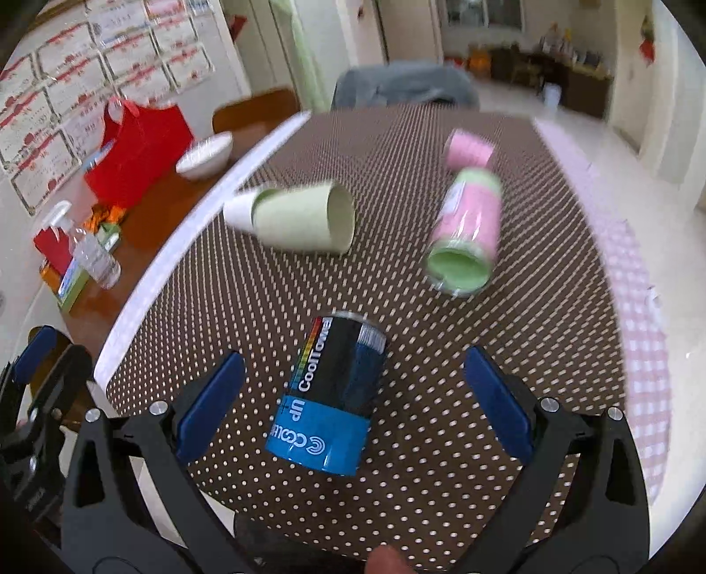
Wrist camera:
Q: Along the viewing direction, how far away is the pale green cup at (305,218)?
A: Estimated at 0.269 m.
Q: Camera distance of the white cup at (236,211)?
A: Its depth is about 0.334 m.
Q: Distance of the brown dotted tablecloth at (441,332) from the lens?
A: 0.233 m.
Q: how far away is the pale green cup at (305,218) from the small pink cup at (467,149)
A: It comes to 0.248 m.
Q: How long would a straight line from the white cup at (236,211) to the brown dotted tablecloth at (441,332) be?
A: Best guess: 0.290 m.
